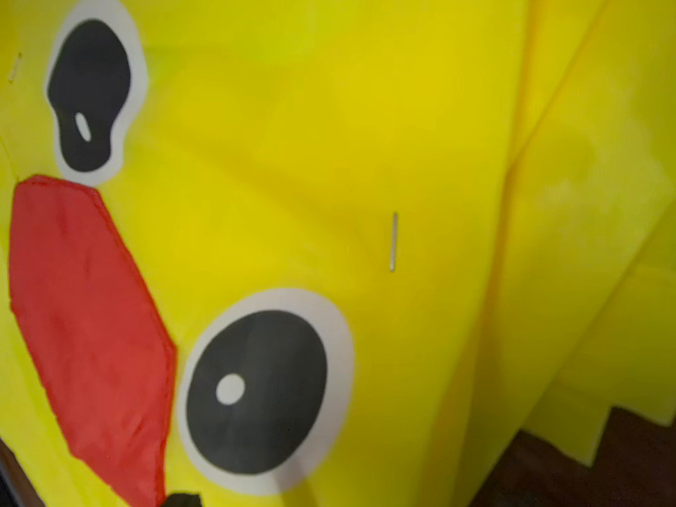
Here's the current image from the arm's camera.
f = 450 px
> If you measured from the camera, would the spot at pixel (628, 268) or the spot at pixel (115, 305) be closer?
The spot at pixel (628, 268), I think.
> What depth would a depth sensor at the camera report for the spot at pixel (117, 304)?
Roughly 5.7in from the viewpoint.
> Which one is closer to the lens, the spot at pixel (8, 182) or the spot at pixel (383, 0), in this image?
The spot at pixel (383, 0) is closer.
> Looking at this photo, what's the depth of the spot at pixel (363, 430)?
Close to 4.0in.
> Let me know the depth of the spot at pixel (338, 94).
Roughly 4.1in from the viewpoint.
